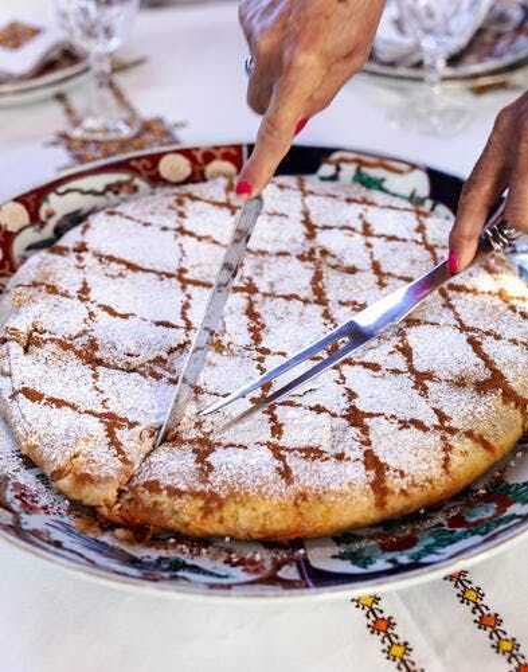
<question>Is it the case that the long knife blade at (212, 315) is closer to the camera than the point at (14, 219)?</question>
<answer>yes</answer>
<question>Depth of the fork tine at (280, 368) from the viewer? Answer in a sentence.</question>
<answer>It's about 57.7 cm away.</answer>
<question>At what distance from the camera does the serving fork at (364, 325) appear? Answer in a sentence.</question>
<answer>It's about 59.4 cm away.</answer>
